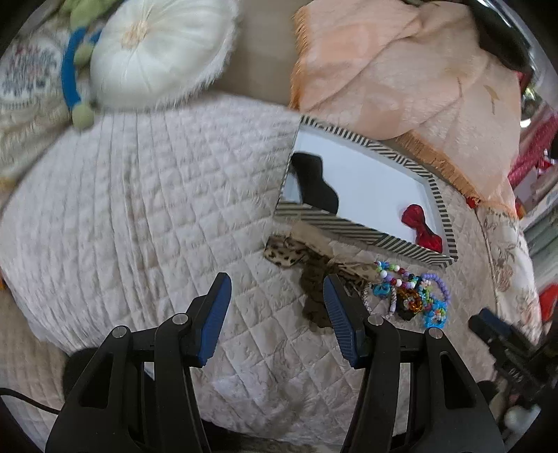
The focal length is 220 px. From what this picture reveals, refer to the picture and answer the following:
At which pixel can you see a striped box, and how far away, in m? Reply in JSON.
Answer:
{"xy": [348, 228], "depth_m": 0.266}

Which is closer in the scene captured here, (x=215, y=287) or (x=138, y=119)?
(x=215, y=287)

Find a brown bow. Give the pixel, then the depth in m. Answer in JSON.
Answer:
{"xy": [315, 296], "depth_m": 0.210}

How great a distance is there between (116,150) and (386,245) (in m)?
0.46

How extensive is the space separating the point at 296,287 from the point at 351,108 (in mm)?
420

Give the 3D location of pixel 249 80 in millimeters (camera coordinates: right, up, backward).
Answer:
(-67, 379, -455)

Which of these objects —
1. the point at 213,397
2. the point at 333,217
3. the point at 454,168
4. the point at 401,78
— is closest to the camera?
the point at 213,397

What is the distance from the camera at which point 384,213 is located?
0.33 metres

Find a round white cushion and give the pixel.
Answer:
(157, 52)

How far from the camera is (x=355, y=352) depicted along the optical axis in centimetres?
6.4

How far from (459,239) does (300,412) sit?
0.47 metres

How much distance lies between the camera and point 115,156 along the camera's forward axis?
0.27 meters

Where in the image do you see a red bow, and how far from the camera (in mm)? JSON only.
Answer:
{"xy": [420, 227], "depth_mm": 315}

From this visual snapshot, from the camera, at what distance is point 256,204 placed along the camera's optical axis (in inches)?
11.10

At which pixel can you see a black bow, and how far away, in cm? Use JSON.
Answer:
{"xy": [315, 188], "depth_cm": 27.3}

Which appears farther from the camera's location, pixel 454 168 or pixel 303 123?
pixel 454 168

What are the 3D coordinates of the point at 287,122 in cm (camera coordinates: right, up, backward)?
(2.4, 22.2, -41.4)

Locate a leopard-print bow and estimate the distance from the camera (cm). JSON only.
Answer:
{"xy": [287, 252], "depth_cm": 24.3}

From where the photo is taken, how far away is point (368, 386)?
0.149 ft

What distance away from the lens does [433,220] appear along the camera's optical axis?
35.7 centimetres

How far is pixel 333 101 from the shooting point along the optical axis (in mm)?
424

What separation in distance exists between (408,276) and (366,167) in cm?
22.4

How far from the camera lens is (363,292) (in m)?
0.24
